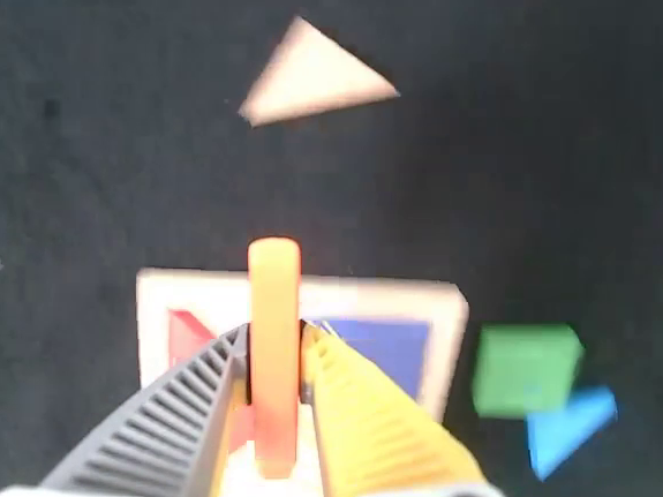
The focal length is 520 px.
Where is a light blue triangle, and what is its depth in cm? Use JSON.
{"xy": [557, 433], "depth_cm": 22.3}
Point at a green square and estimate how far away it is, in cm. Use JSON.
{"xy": [526, 362], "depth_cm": 20.6}
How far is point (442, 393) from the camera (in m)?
0.221
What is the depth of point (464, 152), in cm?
18.2
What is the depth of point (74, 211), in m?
0.192
